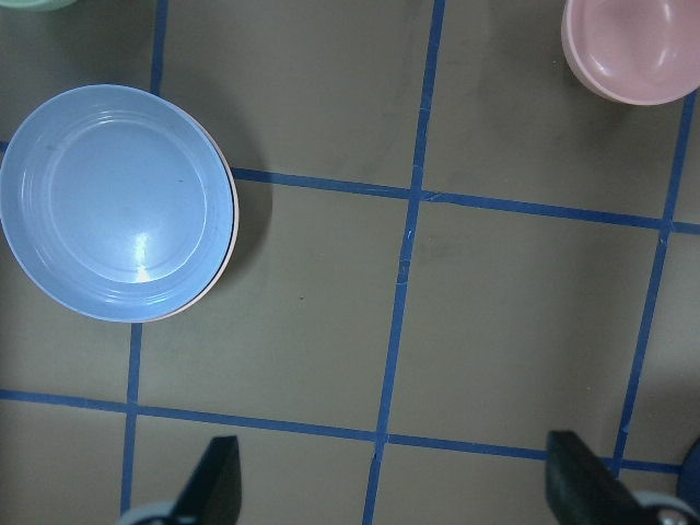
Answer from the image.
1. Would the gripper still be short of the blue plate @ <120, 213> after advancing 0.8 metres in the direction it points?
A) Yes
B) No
B
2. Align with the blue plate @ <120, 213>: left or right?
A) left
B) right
A
